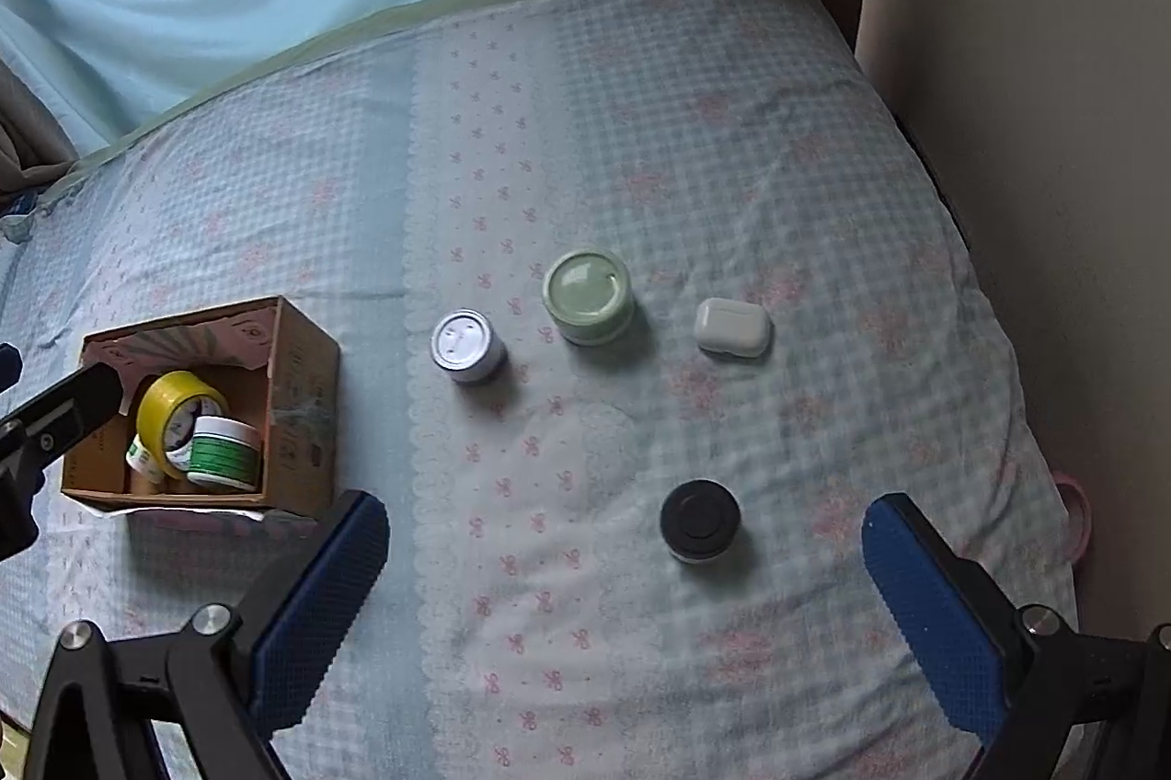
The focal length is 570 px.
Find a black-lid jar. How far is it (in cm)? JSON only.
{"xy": [700, 521], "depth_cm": 34.7}
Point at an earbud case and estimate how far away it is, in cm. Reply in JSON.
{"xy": [734, 326], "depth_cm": 42.9}
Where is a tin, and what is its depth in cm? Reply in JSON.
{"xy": [468, 345], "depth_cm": 42.6}
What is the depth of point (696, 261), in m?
0.471
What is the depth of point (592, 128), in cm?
54.3
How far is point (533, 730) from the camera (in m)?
0.331
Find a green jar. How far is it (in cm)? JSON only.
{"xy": [590, 295], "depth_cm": 43.0}
